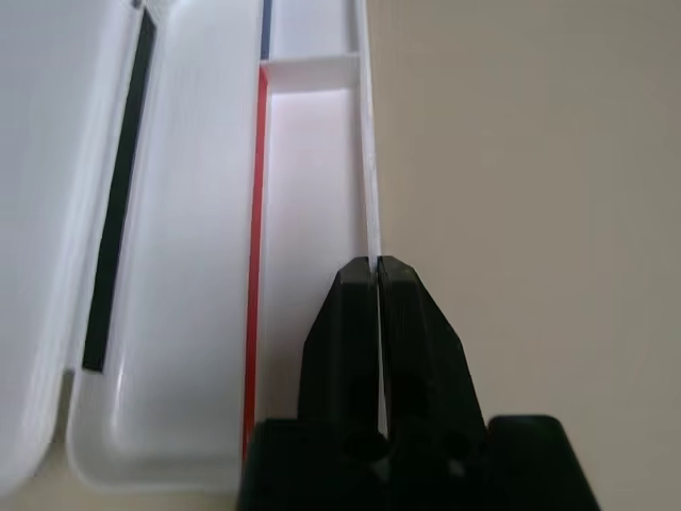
So how far away from us is the surface at column 341, row 235 in this picture? (Unit: cm) A rough figure will do.
Answer: 13 cm
Say the depth of the surface at column 544, row 425. (Unit: cm) A rough figure will do.
Answer: 6 cm
For this image, determine the depth of the surface at column 158, row 261. (Unit: cm) A rough figure will do.
Answer: 13 cm
In three-dimensional space, how far apart are the surface at column 305, row 243 and the surface at column 158, row 261? (Unit: cm) A rough figure will do.
Answer: 5 cm
